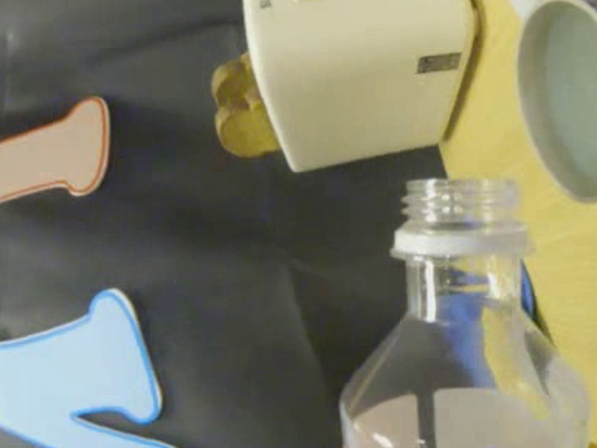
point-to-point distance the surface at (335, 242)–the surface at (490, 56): 0.272 m
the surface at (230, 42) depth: 0.576 m
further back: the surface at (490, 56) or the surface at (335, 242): The surface at (335, 242)
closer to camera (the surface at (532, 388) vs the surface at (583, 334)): The surface at (532, 388)
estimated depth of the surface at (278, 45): 0.301 m
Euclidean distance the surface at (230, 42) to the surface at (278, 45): 0.311 m
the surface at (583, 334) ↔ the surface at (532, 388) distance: 0.246 m
